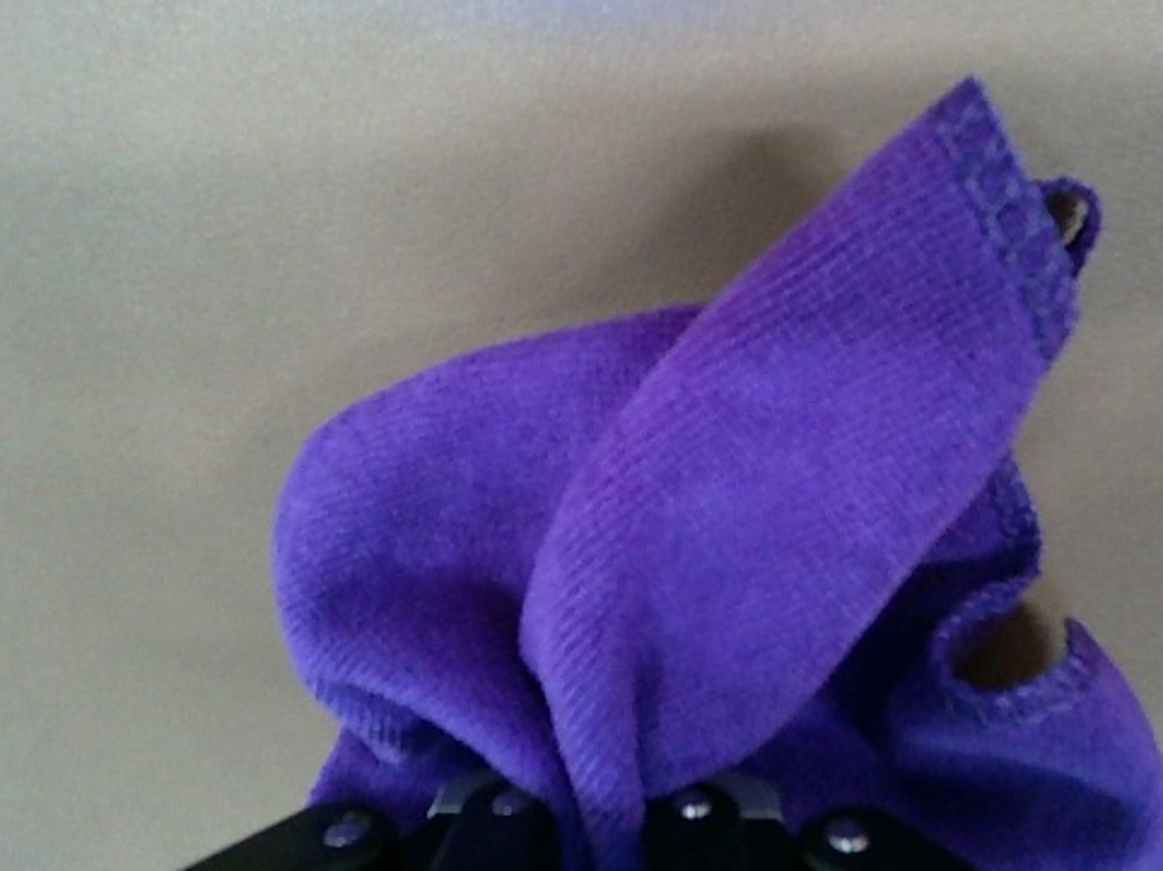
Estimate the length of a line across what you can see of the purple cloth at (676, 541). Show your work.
Real size ≈ 10.4 cm
Opposite edges: (278, 594), (1026, 496)
Apparent size = √((1026 - 278)² + (594 - 496)²) = 754 px
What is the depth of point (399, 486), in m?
0.12
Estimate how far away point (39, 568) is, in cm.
15.3
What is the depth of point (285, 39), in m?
0.12
